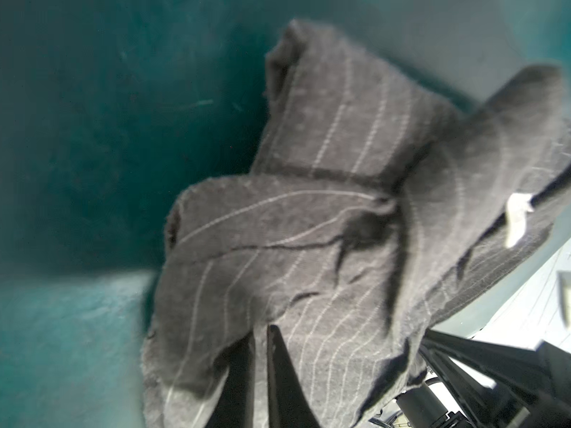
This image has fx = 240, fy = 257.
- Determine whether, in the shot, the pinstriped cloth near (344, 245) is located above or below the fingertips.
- Above.
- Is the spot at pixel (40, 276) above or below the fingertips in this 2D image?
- Above.
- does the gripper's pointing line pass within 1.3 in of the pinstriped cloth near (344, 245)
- No.
